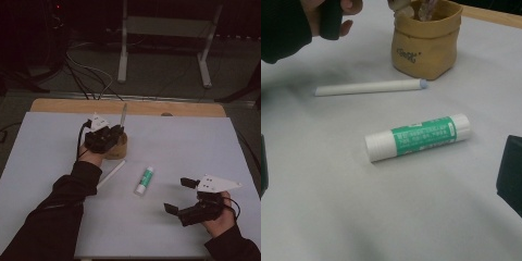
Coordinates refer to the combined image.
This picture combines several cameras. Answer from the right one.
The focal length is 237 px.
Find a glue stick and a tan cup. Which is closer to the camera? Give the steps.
Glue stick: at (419, 136), depth: about 21.1 cm
Tan cup: at (425, 46), depth: about 27.3 cm
Compare the depths: 21.1 < 27.3
Answer: glue stick
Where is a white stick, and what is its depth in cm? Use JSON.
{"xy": [370, 86], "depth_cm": 29.8}
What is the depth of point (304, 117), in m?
0.288
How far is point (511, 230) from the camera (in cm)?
16.5
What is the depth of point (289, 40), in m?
0.248
